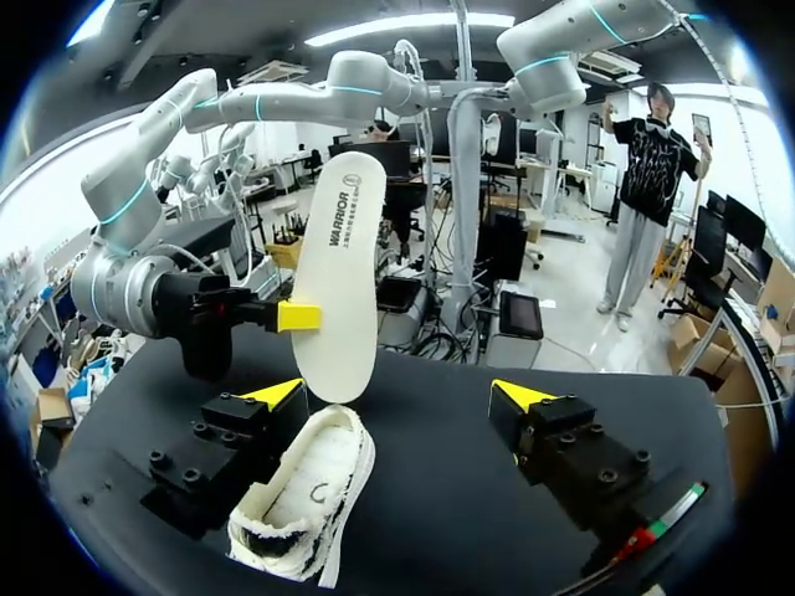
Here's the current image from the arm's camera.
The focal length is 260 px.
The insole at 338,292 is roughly 7.3 centimeters across.
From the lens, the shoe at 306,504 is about 18.5 centimeters away.
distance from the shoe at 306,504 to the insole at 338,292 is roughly 22.2 centimeters
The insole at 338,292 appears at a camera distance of 23.5 centimeters.
